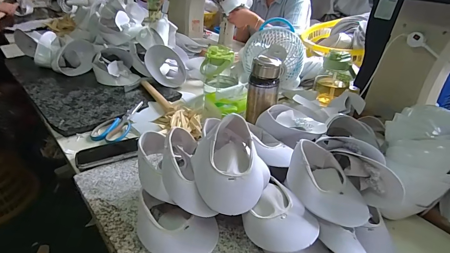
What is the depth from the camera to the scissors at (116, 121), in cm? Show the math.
Opposite edges: (90, 134), (142, 104)
Actual span parallel to the image plane ≈ 17.4 cm
Span in the image = √((142 − 90)² + (134 − 104)²) = 60 px
Focal length ≈ 280 px
Distance = focal length × actual span ÷ span in the image = 280 × 17.4 ÷ 60 = 81.2 cm
